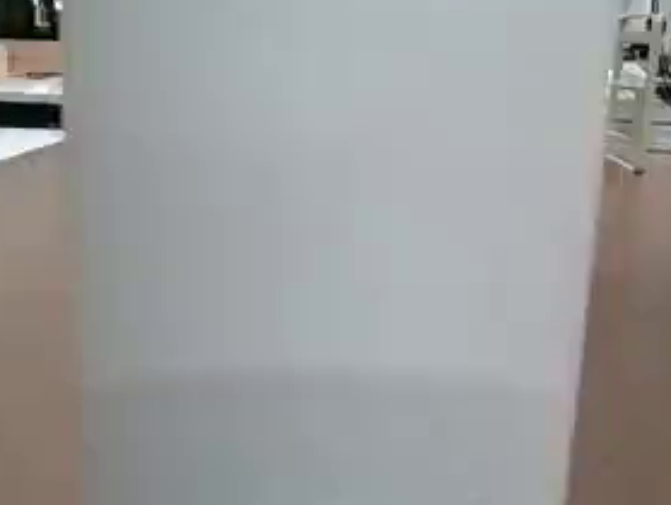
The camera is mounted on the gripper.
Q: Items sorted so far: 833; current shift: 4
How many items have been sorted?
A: 833 items
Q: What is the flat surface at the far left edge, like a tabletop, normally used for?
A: It is normally used for putting things on or working at.
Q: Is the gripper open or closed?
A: Can't tell, no gripper visible
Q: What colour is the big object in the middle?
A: It is light grey.
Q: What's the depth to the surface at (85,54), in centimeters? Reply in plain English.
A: Depth: 9.8 cm.
